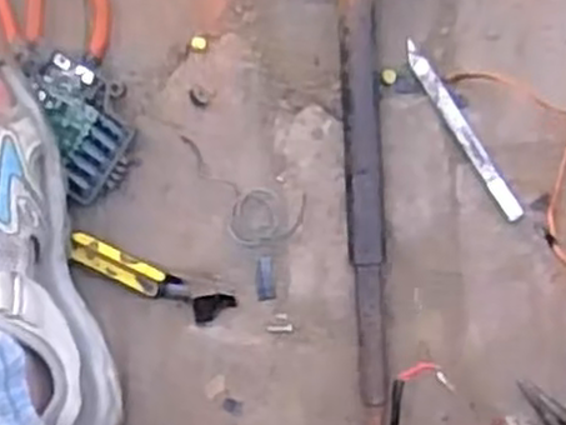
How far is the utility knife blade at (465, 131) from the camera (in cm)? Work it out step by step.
Opposite edges: (406, 42), (518, 220)
True size ~ 13.9 cm
Apparent size = sqrt((518 - 406)**2 + (220 - 42)**2) = 210 px
Focal length ~ 930 px
Distance from the camera = focal length * true size / apparent size = 930 * 13.9 / 210 = 61.6 cm
